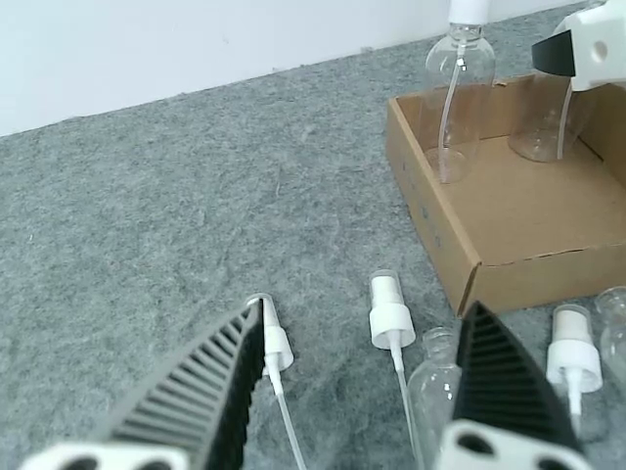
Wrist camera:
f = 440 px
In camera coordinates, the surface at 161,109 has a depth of 480 mm.
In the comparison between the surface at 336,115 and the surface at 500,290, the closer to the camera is the surface at 500,290.
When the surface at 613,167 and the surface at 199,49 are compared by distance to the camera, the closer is the surface at 613,167.
